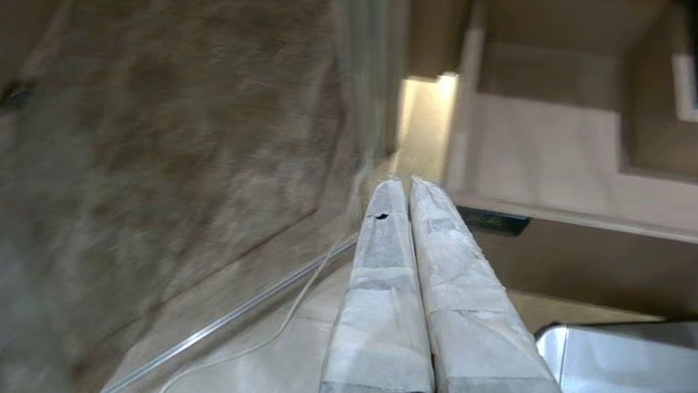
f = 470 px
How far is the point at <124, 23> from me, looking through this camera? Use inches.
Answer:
Its depth is about 45.3in.
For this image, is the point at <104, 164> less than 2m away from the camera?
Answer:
yep
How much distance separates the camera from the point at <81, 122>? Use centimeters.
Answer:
I'd say 102.2cm.
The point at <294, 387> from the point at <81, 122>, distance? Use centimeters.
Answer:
roughly 72.1cm
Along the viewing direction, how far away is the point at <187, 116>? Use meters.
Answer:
About 1.018m.
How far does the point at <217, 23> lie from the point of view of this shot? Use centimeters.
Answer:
The depth is 113.3cm.
